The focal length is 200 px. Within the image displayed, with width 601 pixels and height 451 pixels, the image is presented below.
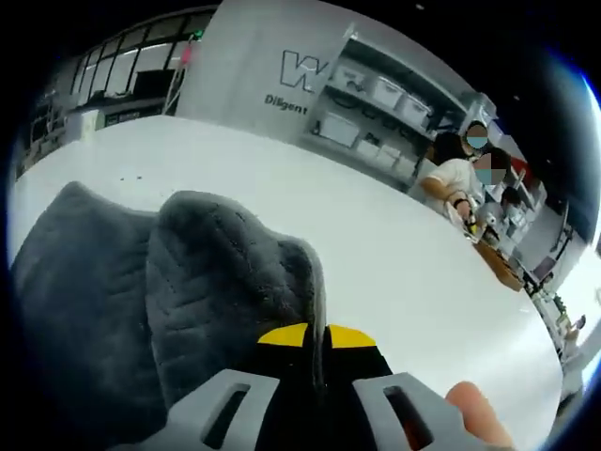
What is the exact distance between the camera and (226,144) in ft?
1.56

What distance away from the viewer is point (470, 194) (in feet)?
3.04

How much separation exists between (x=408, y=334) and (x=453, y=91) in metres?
3.15

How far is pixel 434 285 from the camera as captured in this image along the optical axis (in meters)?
0.29

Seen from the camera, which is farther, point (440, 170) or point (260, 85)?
point (260, 85)

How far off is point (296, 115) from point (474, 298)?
239.0 centimetres

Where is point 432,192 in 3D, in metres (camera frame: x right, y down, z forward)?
(0.728, -0.252, 1.017)

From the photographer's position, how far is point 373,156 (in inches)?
79.13

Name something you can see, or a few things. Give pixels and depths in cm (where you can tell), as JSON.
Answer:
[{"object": "towel", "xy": [141, 282]}, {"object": "bench", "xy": [376, 225], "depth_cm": 38.3}]

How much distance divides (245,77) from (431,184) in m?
2.26

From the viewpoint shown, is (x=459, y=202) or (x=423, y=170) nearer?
(x=459, y=202)

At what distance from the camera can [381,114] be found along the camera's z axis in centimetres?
201.8

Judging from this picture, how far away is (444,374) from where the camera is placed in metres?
0.14

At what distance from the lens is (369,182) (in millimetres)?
711

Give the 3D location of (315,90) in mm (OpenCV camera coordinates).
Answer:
(44, -1673, 1877)

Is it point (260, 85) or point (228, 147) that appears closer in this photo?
point (228, 147)

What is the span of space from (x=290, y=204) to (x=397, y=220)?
301 mm

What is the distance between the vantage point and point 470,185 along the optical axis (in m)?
0.92
